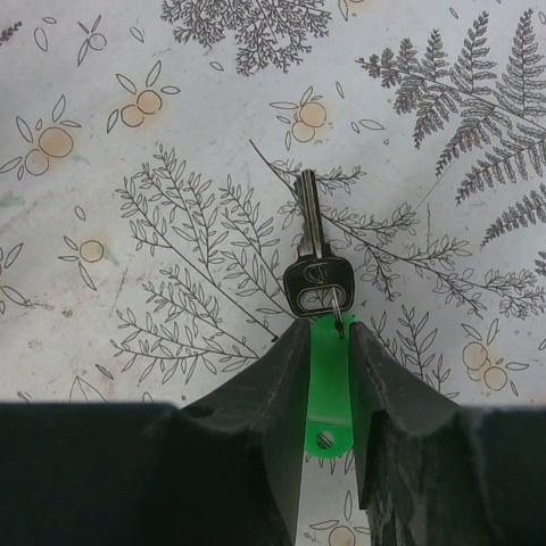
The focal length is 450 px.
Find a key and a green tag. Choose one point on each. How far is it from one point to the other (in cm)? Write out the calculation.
Key: pixel (320, 272), depth: about 15.2 cm
Green tag: pixel (330, 440), depth: about 14.3 cm
Difference across the image: about 5.4 cm
Depth difference = 15.2 - 14.3 = 0.9 cm
Total distance = sqrt(difference across the image^2 + depth difference^2) = sqrt(5.4^2 + 0.9^2) = 5.5 cm
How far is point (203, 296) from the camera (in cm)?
15.5
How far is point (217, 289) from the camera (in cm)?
15.5
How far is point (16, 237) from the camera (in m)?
0.156
